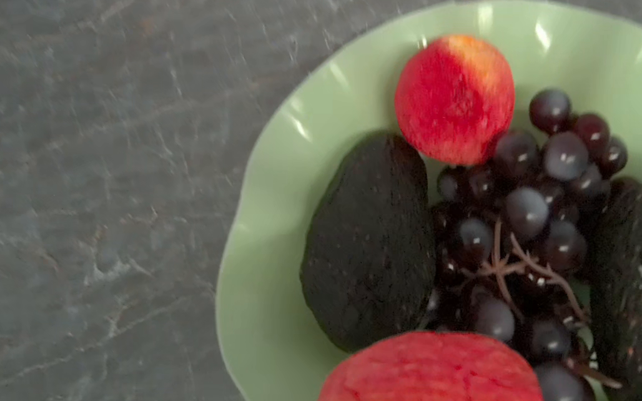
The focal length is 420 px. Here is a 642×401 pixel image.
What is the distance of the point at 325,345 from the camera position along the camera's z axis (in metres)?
0.171

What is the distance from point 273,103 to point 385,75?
9.6 centimetres

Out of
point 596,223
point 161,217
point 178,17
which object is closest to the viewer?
point 596,223

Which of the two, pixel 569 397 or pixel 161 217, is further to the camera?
pixel 161 217

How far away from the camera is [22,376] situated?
252mm

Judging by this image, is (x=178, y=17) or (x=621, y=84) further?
(x=178, y=17)

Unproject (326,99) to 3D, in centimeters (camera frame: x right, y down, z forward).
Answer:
(0.5, -4.3, 19.6)

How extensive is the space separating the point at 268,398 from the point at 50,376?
15.0 centimetres

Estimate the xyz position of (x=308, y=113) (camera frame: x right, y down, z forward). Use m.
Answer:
(-0.003, -0.037, 0.197)

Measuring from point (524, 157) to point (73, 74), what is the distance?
298 mm

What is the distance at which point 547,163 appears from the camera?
0.150m

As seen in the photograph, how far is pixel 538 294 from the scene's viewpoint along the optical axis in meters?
0.158

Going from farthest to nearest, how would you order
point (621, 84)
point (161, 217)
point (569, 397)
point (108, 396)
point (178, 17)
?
1. point (178, 17)
2. point (161, 217)
3. point (108, 396)
4. point (621, 84)
5. point (569, 397)

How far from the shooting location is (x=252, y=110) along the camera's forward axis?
0.916 ft

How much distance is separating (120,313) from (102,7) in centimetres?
21.0

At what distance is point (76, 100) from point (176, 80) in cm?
6.4

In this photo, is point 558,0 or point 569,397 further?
point 558,0

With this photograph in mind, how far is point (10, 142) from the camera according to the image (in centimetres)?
31.3

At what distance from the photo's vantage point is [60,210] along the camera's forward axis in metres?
0.285

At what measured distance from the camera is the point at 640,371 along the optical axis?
0.120 metres

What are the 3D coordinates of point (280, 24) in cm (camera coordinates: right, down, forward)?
(-2.3, -11.2, 30.0)

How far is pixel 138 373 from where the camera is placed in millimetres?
237

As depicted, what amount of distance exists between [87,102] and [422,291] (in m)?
0.255
